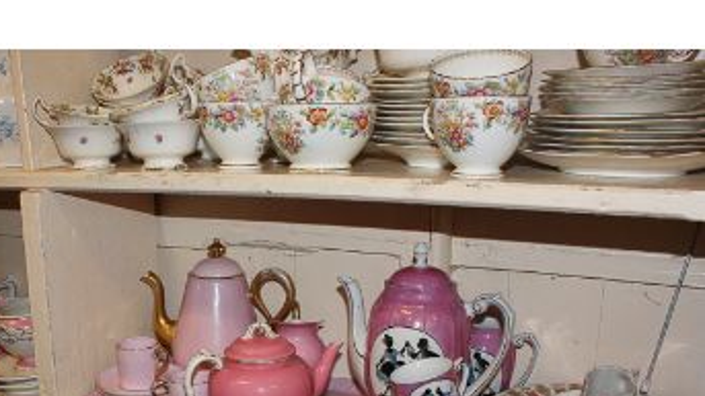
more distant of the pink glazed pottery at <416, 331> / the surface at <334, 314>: surface at <334, 314>
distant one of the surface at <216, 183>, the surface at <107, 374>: surface at <107, 374>
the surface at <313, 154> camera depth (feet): 3.9
